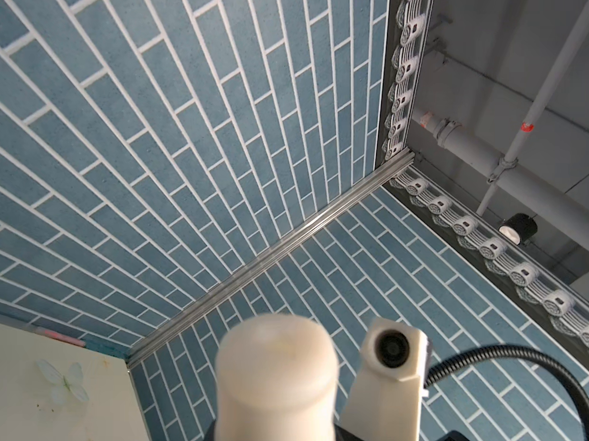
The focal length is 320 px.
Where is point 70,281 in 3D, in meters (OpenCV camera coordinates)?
(-0.418, 0.106, 0.555)

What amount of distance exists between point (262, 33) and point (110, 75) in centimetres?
22.4

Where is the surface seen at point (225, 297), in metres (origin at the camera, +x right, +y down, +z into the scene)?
(-0.191, 0.199, 0.845)

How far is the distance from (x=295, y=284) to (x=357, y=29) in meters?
0.54

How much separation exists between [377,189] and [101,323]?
2.545 feet

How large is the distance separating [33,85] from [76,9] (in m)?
0.10

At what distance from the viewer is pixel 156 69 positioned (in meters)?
0.43

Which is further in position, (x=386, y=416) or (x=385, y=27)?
(x=385, y=27)

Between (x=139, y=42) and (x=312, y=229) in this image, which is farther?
(x=312, y=229)

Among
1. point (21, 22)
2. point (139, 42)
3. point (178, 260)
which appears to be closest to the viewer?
point (21, 22)

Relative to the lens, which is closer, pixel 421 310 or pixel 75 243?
pixel 75 243

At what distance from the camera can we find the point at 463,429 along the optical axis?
24.94 inches

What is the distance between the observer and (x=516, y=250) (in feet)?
2.60

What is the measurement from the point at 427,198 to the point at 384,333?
76.4 centimetres

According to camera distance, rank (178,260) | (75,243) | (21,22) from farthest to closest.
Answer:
(178,260) → (75,243) → (21,22)

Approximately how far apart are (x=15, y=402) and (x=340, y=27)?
0.74 metres

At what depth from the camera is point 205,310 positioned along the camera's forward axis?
83.2 cm

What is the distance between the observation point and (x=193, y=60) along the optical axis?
45.5 cm

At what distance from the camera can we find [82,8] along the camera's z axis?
35.2 cm

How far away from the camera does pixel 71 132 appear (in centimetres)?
41.3

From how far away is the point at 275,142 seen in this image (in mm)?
642

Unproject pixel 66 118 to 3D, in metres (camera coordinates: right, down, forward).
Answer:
(-0.297, -0.122, 0.402)

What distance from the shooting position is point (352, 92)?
0.69 metres
